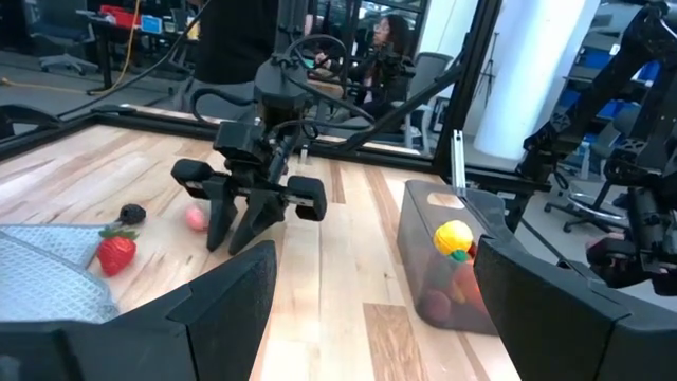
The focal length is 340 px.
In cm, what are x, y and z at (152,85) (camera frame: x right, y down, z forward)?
(-238.6, -136.9, 428.4)

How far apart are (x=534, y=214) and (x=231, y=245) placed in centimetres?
361.6

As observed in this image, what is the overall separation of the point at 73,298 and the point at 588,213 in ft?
12.935

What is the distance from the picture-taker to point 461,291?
0.320 metres

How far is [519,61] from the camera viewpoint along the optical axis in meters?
4.165

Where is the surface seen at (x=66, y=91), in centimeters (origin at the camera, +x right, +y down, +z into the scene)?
(-284.2, -105.2, 348.5)

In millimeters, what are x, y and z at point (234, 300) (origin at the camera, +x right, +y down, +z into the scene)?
(-24, 23, 75)

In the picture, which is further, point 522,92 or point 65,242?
point 522,92

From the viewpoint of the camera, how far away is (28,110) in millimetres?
568

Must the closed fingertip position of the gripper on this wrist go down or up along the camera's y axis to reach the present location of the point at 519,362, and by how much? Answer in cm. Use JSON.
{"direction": "down", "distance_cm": 2.2}

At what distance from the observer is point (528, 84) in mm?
4195

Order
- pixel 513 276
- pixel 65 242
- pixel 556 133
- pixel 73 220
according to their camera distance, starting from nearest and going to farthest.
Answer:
pixel 513 276, pixel 65 242, pixel 73 220, pixel 556 133

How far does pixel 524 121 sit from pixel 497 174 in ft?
13.497

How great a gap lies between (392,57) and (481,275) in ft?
6.810

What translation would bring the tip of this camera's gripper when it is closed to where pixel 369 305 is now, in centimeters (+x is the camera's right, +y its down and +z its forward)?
(1.9, 9.7, 24.8)

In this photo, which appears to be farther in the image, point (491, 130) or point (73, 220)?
point (491, 130)

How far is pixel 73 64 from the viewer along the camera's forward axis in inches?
161.88

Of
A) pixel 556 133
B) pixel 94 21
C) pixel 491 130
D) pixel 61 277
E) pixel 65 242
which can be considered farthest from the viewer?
pixel 491 130

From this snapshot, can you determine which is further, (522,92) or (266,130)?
(522,92)

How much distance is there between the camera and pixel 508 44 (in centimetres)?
433.1

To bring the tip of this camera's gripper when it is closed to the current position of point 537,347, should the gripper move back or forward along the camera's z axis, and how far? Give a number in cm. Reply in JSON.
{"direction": "back", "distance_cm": 3.3}

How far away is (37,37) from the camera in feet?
13.278

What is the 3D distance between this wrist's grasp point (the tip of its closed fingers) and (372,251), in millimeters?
352

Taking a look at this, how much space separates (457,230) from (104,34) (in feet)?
14.944

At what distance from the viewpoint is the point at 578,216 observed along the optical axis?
3332mm

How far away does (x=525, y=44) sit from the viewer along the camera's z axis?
13.405 ft

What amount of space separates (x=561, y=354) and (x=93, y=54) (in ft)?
17.425
